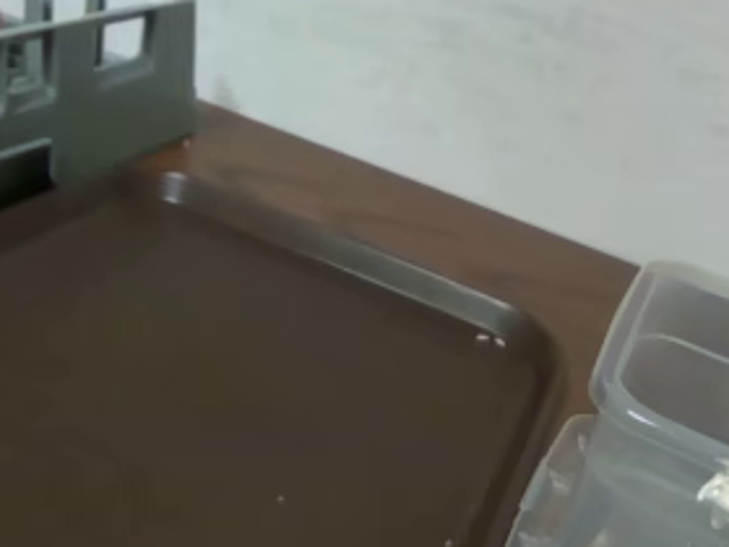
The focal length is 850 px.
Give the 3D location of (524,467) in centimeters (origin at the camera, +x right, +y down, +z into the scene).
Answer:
(7.2, 8.8, 38.0)

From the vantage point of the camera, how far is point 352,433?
0.377m

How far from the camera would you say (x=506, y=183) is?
62.4 cm

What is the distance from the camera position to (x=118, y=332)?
1.320 ft

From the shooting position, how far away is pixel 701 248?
58.7 centimetres

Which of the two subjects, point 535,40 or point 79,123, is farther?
point 535,40

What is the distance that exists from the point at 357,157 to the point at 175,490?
38.5 cm

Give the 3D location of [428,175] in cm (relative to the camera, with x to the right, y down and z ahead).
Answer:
(4.8, -7.4, 64.4)

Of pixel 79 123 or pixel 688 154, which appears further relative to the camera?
pixel 688 154

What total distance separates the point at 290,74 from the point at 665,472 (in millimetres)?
477

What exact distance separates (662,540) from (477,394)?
152 millimetres

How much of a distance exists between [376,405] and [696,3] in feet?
1.105

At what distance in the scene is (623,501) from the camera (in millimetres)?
275

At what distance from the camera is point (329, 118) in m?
0.658

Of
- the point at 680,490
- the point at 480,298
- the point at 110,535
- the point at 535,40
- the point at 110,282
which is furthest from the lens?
the point at 535,40

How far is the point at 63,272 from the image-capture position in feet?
1.429

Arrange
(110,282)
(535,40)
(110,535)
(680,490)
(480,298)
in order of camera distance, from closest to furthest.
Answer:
(680,490) < (110,535) < (110,282) < (480,298) < (535,40)

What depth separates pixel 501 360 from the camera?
0.455 meters

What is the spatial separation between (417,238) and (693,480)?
327 mm

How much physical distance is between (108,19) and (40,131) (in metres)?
0.082

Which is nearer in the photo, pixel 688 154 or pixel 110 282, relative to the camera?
pixel 110 282

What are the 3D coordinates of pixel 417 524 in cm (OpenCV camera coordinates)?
(2.1, 10.0, 33.6)

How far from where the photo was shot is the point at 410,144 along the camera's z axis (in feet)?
2.103
